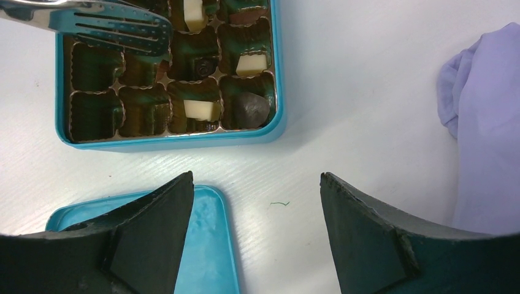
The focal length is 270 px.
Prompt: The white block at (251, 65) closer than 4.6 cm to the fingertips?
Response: No

